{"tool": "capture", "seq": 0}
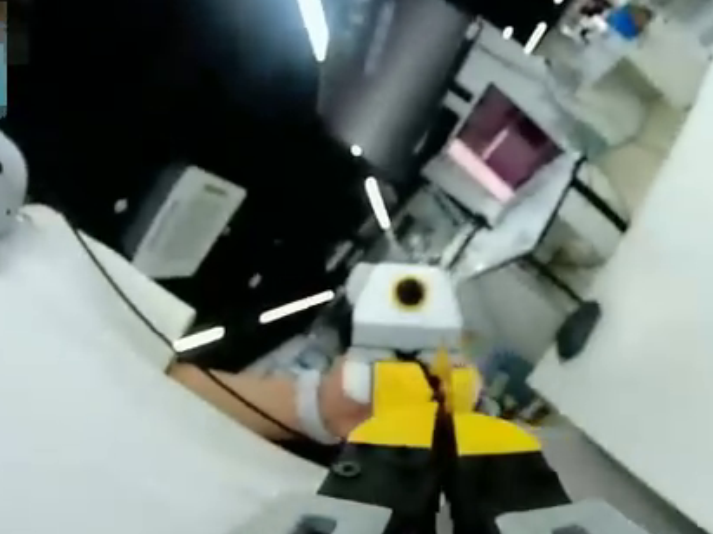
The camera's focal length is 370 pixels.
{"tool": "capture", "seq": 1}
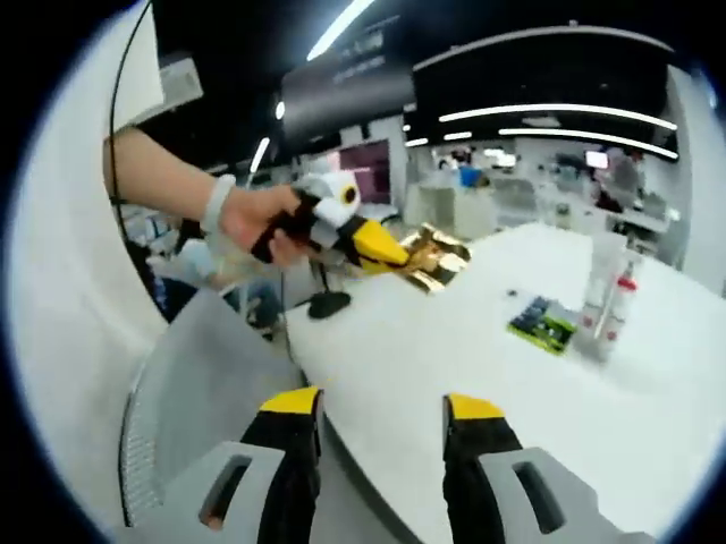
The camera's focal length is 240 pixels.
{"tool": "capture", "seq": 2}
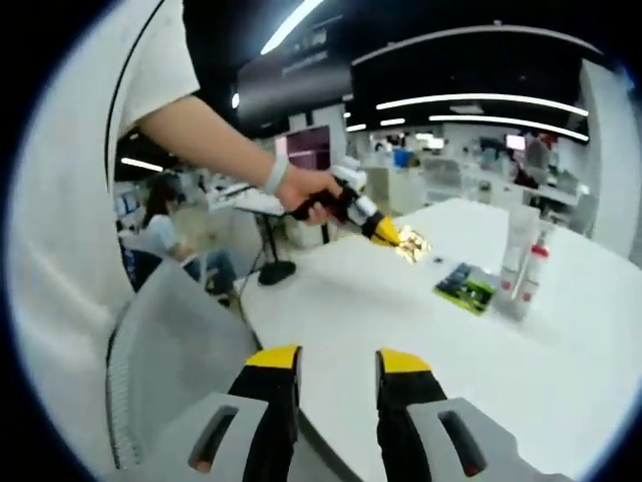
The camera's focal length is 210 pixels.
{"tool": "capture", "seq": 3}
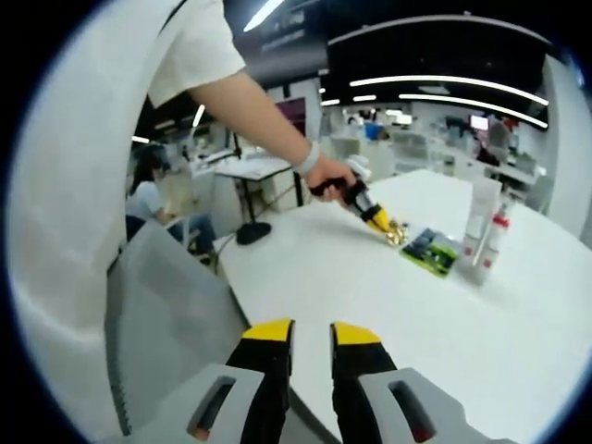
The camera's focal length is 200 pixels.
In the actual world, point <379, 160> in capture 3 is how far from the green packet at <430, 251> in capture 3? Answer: 250.3 cm
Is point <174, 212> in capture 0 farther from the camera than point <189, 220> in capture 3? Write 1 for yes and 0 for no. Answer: 1
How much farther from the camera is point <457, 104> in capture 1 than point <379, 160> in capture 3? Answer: 118.0 cm
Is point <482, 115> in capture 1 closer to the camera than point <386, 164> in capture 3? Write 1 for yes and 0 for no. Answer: 0
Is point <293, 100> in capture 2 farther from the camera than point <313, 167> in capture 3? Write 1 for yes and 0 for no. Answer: 1
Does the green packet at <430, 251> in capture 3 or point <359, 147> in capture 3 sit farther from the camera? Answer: Point <359, 147> in capture 3
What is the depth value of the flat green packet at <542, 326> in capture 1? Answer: 34.0 cm
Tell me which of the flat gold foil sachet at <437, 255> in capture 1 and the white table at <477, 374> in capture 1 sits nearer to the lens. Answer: The flat gold foil sachet
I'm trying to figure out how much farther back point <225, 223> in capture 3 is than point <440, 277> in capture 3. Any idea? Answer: 148.6 cm
